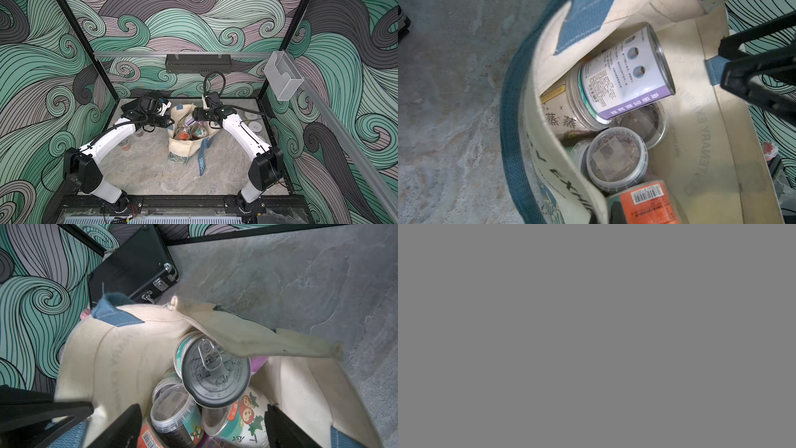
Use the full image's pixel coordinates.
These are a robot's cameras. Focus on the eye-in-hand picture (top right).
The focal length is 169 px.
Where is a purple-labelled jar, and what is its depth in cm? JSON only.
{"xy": [625, 75], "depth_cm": 16.6}
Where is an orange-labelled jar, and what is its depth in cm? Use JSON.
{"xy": [652, 221], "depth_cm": 15.1}
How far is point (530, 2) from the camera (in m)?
0.318
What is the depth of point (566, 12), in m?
0.078
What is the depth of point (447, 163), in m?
0.222
